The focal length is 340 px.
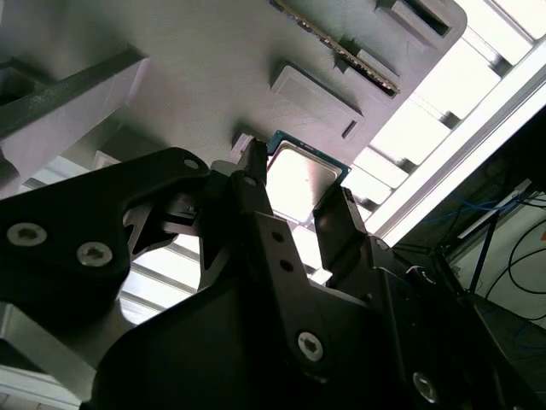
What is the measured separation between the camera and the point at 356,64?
17.4 centimetres

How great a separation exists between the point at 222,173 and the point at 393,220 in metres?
0.19

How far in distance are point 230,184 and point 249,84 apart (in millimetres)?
113

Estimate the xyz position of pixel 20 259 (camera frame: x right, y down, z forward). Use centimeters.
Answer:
(-4.5, 1.0, 5.9)

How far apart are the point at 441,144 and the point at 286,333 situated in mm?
214

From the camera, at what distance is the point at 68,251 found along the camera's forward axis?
6.4 centimetres

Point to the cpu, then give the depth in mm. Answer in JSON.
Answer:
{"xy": [303, 171], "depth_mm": 148}

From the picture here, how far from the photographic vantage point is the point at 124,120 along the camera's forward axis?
0.22 m

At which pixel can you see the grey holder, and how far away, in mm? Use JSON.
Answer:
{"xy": [197, 60], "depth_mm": 195}

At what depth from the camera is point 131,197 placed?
85 millimetres

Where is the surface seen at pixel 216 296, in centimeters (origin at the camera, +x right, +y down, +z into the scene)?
(-1.2, 2.0, 7.3)

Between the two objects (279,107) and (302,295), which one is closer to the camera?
(302,295)

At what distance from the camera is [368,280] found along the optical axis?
102mm

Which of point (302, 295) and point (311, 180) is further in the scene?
point (311, 180)

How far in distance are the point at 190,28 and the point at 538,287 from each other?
1661mm

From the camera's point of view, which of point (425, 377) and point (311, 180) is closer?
point (425, 377)

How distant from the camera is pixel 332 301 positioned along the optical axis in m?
0.08

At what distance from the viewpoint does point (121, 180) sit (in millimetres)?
88

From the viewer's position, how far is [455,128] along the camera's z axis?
0.740ft
